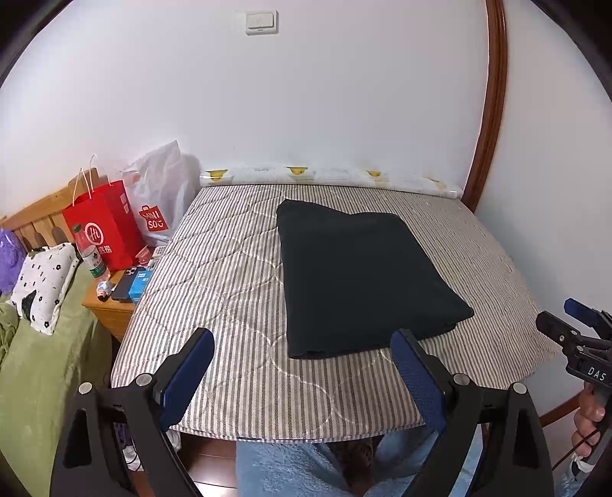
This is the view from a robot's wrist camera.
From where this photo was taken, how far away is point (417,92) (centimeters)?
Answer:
Somewhere near 52.5 cm.
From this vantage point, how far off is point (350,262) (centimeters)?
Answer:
It's 35.0 cm away.
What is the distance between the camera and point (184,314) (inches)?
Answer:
The camera is 13.1 in from point (184,314).
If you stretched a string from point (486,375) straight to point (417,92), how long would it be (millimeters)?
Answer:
About 770 mm, straight-line.
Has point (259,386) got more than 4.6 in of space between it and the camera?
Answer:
Yes.
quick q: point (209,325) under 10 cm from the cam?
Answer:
No.
